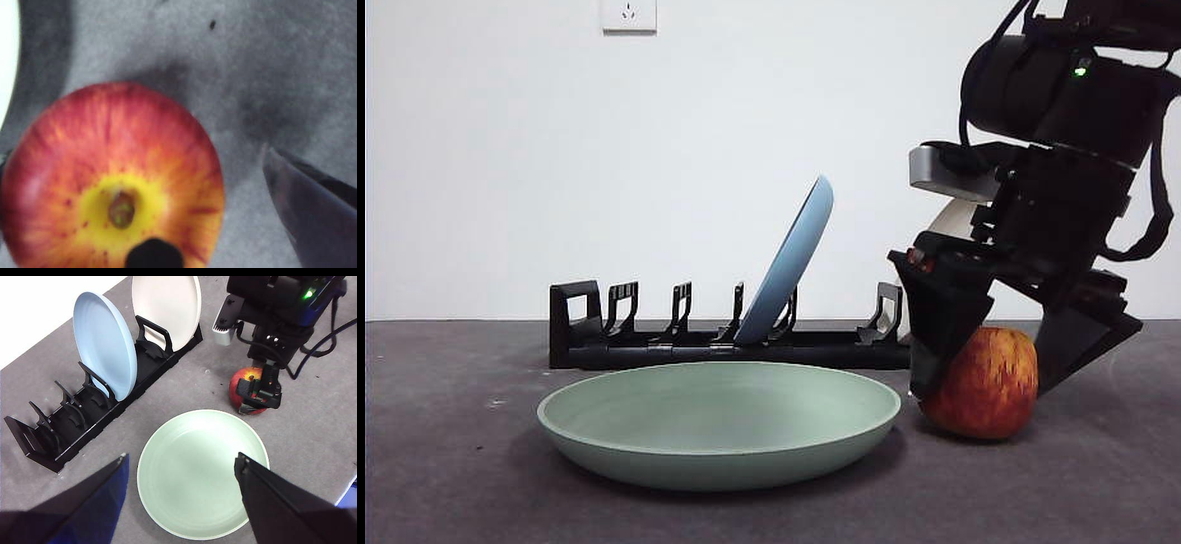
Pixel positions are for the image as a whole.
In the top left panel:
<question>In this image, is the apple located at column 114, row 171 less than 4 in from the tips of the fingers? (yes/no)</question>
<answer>Yes</answer>
